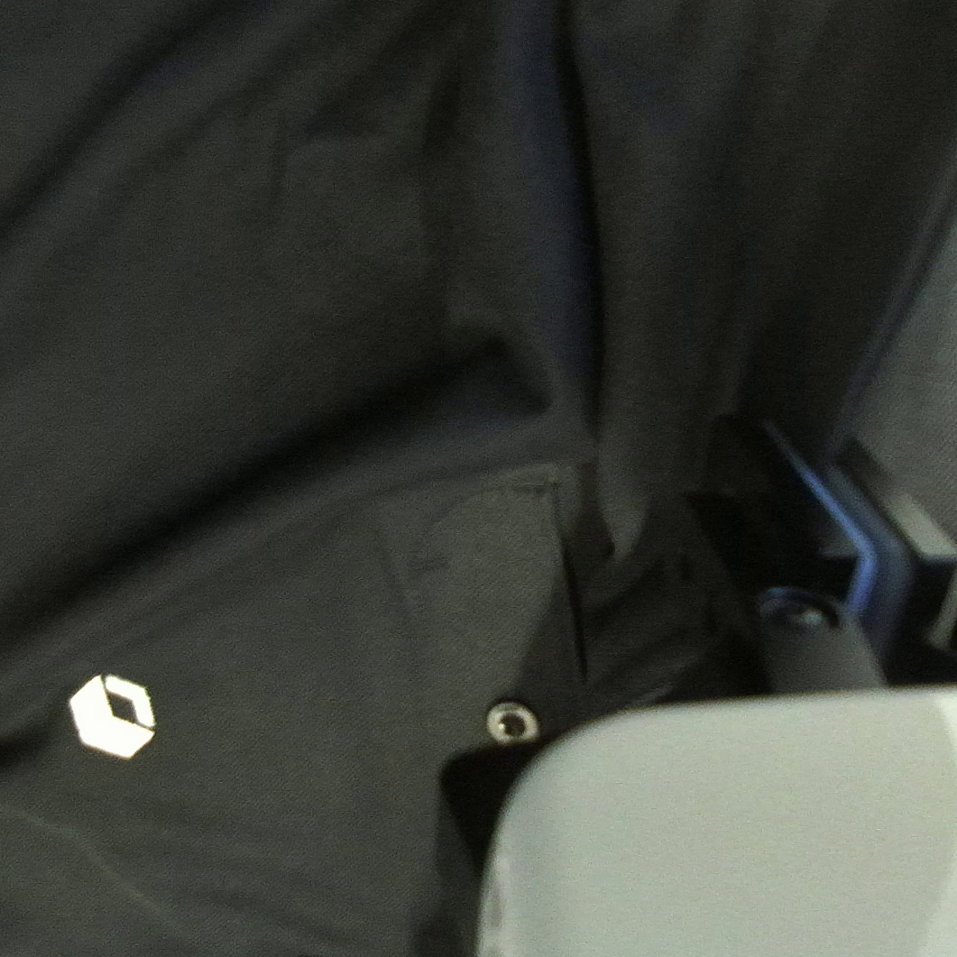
Input: Could you tell me whether the small logo would fit into a gap 0.4 inches wide? (Y/N)
Output: N.
